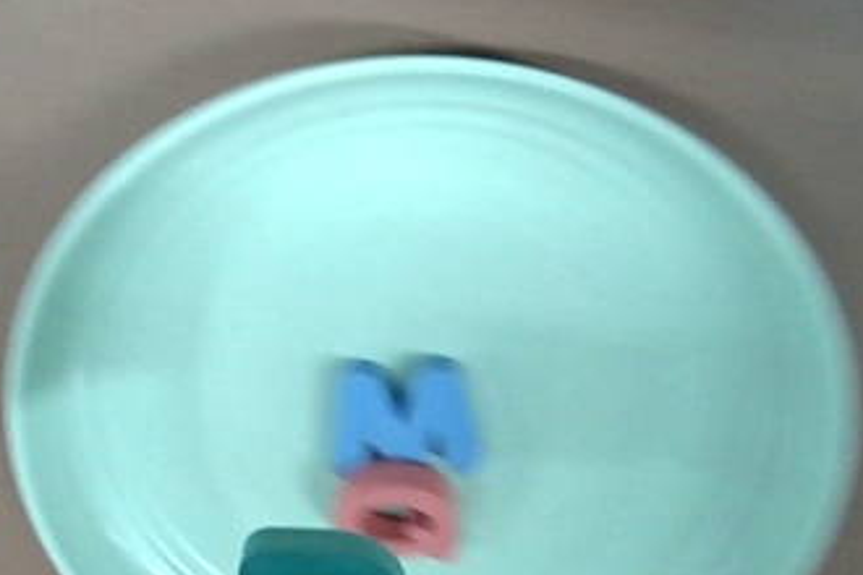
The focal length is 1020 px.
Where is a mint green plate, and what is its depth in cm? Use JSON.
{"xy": [495, 215], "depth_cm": 23.6}
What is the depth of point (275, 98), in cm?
20.7
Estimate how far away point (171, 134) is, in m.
0.208
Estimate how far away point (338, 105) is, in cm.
21.8
